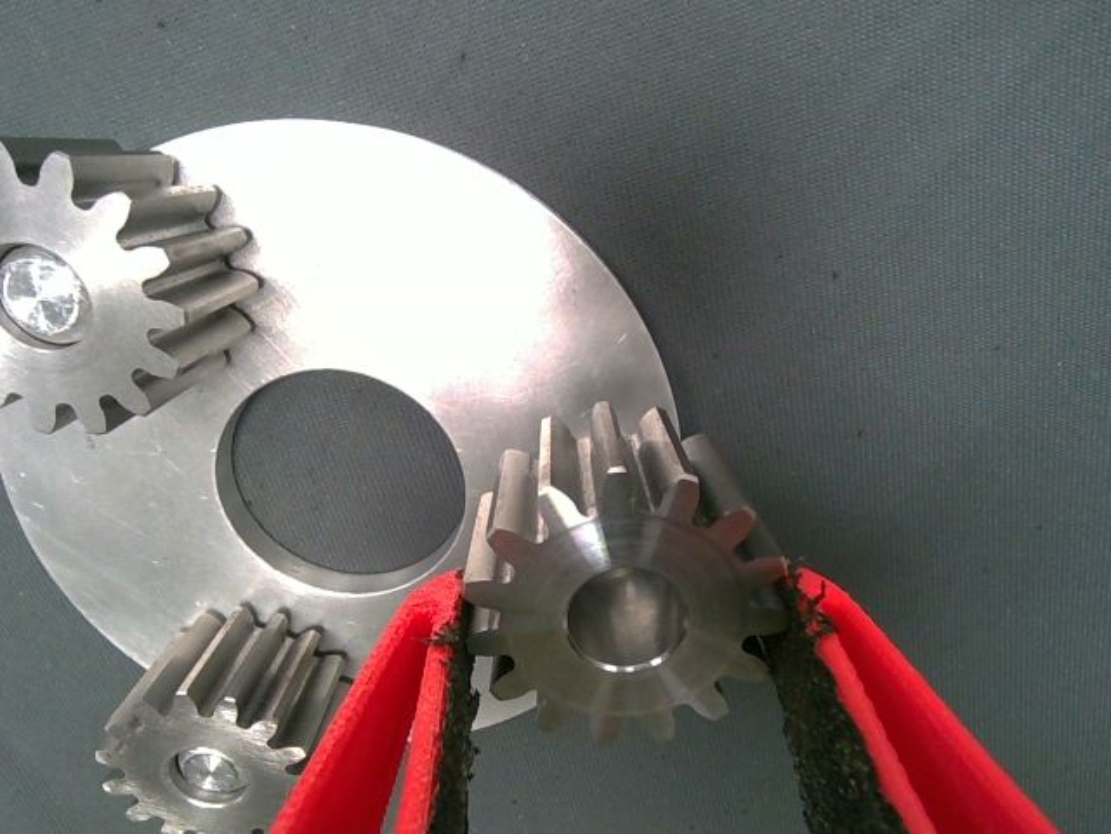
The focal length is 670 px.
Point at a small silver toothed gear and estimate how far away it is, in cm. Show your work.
Pixel: (618, 600)
Endpoints: (466, 573), (783, 573)
Span in pixels = 783 - 466 = 317 px
Actual span ≈ 4.0 cm
Depth = focal length · actual span / span in pixels = 670 · 4.0 / 317 = 8.5 cm
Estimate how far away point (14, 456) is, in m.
0.130
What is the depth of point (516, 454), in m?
0.101
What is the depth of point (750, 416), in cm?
13.6
